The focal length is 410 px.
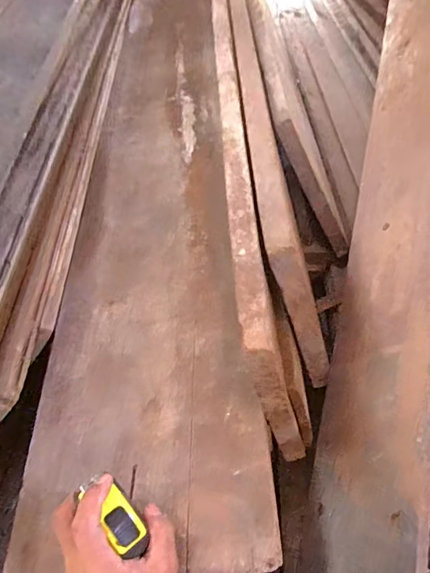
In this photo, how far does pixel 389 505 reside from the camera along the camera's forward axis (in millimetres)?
397

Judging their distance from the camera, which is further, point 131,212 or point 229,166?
point 131,212

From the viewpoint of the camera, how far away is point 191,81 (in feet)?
3.625

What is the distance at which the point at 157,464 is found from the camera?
17.61 inches

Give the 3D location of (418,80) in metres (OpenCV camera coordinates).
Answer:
(0.394, -0.381, 0.849)

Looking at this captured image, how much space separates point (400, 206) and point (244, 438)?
0.460 meters

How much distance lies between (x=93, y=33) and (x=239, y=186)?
1021 mm

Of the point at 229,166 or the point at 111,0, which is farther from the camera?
the point at 111,0

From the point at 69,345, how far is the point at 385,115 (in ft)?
2.441

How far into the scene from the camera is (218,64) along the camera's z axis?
0.825 m

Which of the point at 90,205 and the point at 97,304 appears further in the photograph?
the point at 90,205

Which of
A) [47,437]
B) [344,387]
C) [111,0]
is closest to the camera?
[47,437]

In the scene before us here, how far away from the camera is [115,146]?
0.962 meters

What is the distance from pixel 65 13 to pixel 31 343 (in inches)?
40.87

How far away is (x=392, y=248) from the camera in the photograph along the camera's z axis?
2.079ft

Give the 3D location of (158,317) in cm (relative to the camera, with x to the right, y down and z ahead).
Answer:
(-7.6, 5.1, 60.1)

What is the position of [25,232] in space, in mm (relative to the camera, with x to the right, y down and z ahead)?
(-315, -78, 778)

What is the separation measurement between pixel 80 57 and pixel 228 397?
3.555ft

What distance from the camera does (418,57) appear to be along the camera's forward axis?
89.4 centimetres

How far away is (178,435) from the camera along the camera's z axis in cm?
46.9

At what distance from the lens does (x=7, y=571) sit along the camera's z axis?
40.3cm

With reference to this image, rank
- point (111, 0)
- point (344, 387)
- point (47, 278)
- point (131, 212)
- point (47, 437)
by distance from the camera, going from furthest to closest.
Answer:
point (111, 0) > point (131, 212) > point (47, 278) > point (344, 387) > point (47, 437)

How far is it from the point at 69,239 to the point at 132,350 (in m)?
0.221
